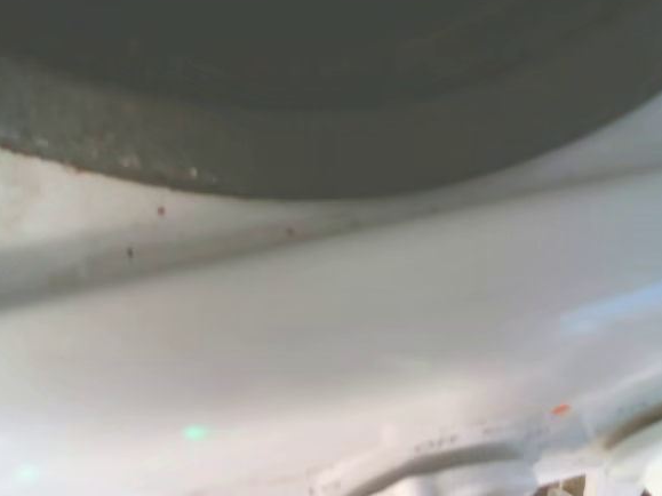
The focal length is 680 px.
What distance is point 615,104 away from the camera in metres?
0.12

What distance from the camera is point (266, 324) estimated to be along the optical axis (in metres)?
0.10

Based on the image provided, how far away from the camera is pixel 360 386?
10.7 centimetres

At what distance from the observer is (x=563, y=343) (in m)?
0.12

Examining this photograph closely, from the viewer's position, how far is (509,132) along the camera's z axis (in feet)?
0.37

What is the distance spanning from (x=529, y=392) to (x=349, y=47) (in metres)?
0.07

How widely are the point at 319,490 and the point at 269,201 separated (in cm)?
6.4

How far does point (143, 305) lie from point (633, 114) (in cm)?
8.9

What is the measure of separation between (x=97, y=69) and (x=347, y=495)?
96 millimetres

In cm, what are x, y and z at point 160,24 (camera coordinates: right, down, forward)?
(-2.7, -3.5, 11.0)

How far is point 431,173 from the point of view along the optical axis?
11.2cm

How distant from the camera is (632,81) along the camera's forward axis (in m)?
0.12

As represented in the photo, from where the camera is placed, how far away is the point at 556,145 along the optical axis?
115 millimetres

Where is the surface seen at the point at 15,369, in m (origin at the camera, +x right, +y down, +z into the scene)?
(-0.044, 0.017, 0.097)

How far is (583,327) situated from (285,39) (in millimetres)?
68

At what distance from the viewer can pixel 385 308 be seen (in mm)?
104

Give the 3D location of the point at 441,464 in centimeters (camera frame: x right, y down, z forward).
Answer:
(2.3, 4.4, 14.0)
